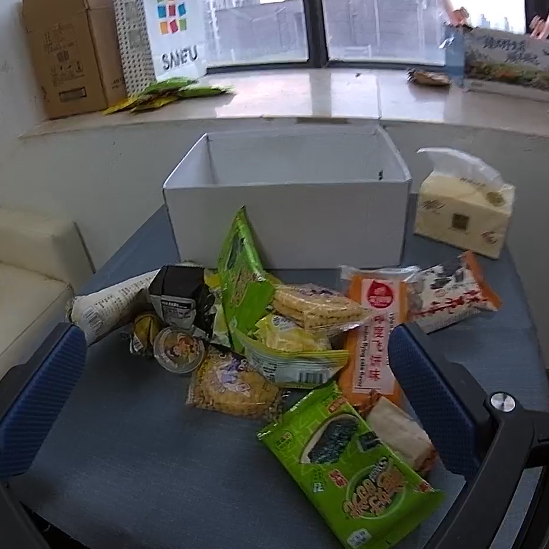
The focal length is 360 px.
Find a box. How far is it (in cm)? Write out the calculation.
Location: (288, 215)
Opposite edges: (164, 198), (408, 195)
Size in pixels = sqrt((408 - 164)^2 + (198 - 195)^2) = 244 px
Actual size: about 28.0 cm
Depth = focal length * actual size / size in pixels = 360 * 28.0 / 244 = 41.3 cm
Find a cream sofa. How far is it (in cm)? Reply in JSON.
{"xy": [5, 262], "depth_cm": 103.5}
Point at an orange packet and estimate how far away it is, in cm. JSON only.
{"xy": [377, 333], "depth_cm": 29.0}
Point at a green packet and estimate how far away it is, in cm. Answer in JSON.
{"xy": [347, 463], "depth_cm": 21.2}
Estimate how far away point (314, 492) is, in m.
0.203
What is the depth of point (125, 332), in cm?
38.6
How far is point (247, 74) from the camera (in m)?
1.028
